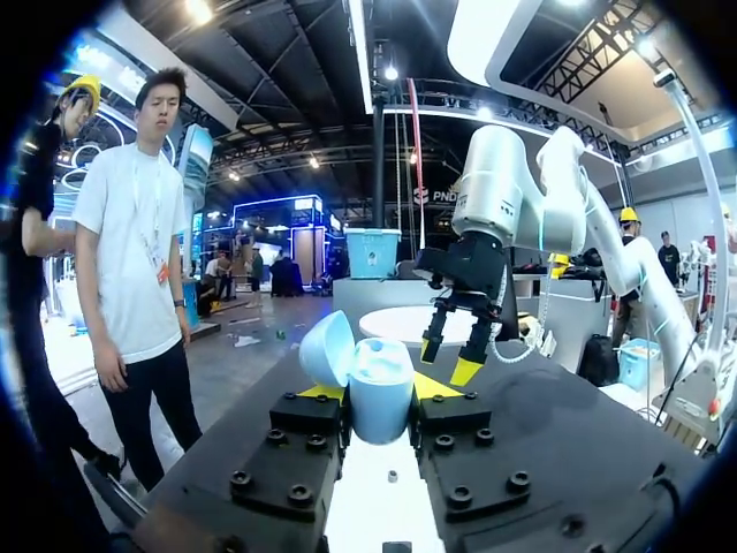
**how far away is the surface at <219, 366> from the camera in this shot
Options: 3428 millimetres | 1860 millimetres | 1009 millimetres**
1860 millimetres

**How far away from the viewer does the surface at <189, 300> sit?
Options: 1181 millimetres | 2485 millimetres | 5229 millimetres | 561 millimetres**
2485 millimetres

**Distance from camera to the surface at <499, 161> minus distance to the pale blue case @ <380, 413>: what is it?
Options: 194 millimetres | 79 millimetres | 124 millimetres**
194 millimetres

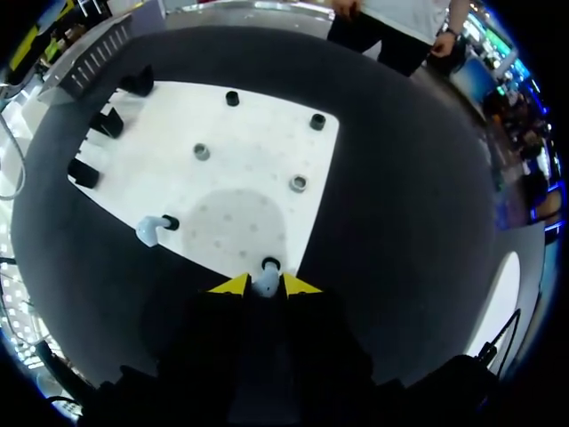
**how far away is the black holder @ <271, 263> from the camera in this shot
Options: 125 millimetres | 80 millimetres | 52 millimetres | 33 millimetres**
125 millimetres

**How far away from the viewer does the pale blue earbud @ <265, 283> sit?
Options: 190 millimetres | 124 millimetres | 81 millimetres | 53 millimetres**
124 millimetres

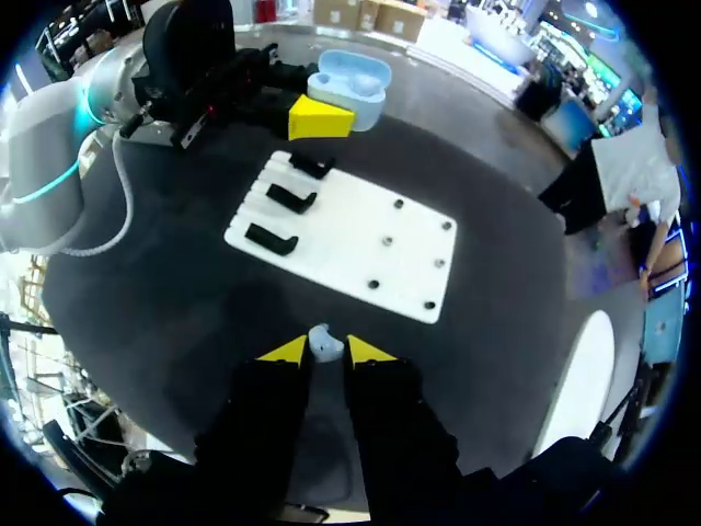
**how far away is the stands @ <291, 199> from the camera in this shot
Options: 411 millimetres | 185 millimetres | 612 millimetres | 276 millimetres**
276 millimetres

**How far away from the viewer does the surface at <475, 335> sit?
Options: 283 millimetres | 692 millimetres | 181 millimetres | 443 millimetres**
283 millimetres

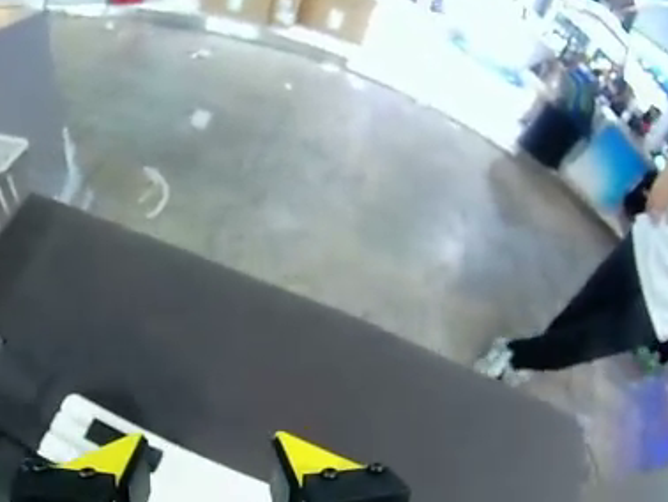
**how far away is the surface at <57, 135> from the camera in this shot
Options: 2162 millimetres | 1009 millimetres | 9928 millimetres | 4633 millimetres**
1009 millimetres

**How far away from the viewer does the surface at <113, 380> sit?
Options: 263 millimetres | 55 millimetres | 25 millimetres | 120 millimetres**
263 millimetres

